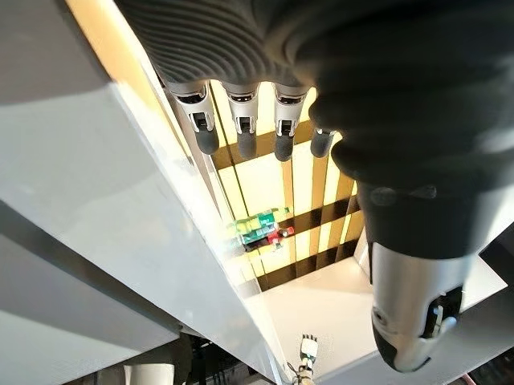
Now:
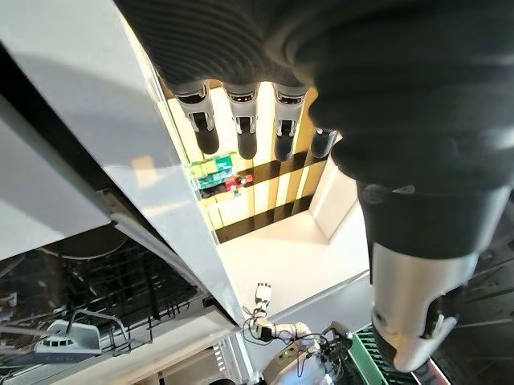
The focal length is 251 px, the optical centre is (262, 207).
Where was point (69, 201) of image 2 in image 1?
[155, 329]
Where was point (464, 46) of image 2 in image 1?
on the gripper
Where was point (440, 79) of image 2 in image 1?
on the gripper
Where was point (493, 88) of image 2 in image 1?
on the gripper
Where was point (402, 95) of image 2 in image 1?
on the gripper
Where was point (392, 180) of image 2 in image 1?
on the gripper
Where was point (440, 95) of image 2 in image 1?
on the gripper
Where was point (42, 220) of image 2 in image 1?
[133, 343]
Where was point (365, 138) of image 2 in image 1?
on the gripper
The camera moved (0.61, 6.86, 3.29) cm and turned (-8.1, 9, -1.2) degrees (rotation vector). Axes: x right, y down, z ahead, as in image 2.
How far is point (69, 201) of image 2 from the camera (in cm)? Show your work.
In image 1: (155, 329)
Lens distortion: small
Corrected for the turn = (155, 329) rotated by (8.1, -9, 1.2) degrees = (110, 293)
Parallax in y = 293 - 201 = 92 px
Pixels from centre = 293 - 207 = 86 px
Depth = (focal length * move down - pixels from centre * move ahead) / parallax = (251 * 6.86 - 86 * 3.29) / 92 = (1721.86 - 282.94) / 92 = 1438.92 / 92 = 15.6 cm
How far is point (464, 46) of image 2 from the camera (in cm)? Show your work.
In image 1: it moves with the camera, so can't triangulate
Depth ~ 4.7 cm
